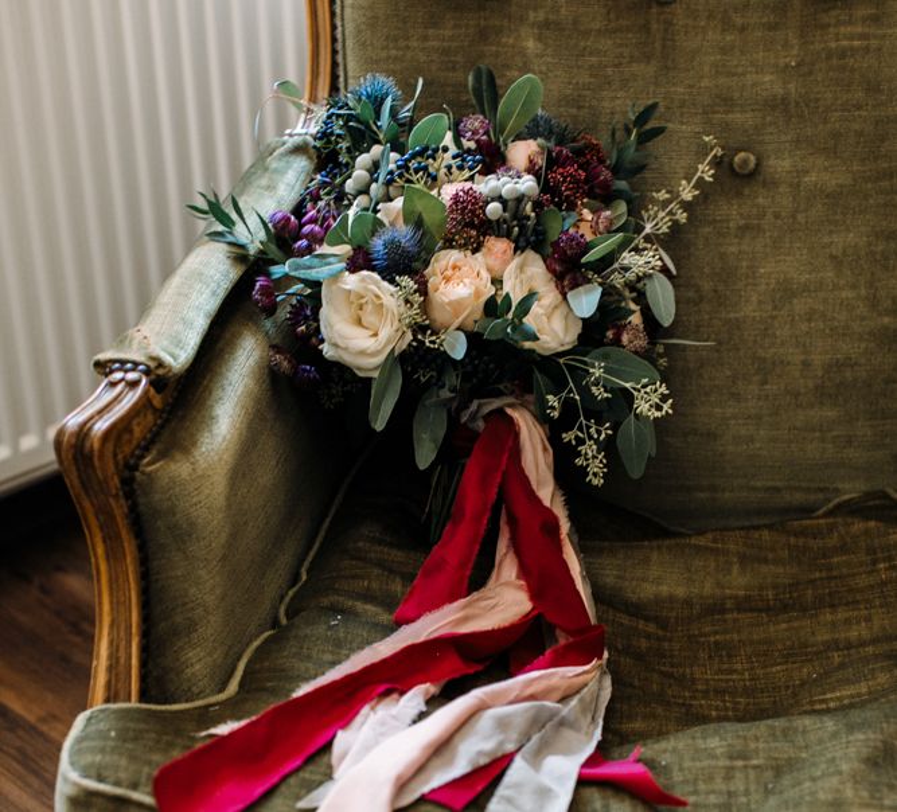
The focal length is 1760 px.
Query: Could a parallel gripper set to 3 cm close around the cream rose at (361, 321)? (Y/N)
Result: N.
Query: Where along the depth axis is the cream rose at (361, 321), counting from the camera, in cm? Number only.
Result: 133
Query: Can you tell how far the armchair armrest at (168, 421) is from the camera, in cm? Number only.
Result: 126
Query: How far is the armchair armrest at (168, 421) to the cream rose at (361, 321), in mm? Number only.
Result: 170
